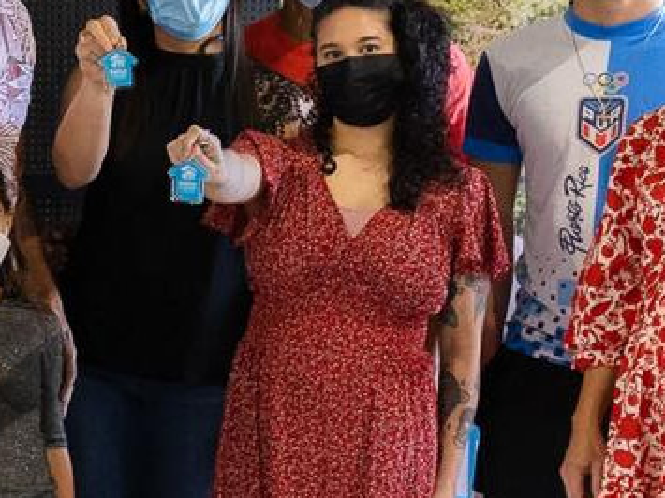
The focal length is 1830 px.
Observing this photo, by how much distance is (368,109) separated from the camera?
3059mm

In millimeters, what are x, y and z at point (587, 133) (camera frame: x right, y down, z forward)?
(445, -207, 3392)

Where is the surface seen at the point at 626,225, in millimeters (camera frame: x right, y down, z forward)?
(455, -38, 3022)

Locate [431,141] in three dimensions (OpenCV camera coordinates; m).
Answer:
(0.16, -0.18, 3.11)

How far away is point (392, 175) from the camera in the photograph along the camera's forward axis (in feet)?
10.2

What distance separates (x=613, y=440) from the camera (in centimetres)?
298

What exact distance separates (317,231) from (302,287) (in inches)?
4.0

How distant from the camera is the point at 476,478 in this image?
3503mm

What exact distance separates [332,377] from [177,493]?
1.58 feet

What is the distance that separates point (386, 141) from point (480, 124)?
16.2 inches

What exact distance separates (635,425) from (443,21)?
733 millimetres

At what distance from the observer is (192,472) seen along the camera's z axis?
338cm

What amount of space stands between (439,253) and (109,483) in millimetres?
760

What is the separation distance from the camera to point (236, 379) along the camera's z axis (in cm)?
315

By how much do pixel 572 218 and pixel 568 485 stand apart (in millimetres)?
533

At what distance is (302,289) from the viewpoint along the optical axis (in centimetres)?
309

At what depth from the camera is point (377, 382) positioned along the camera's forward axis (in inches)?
121

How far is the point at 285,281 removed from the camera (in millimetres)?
3079
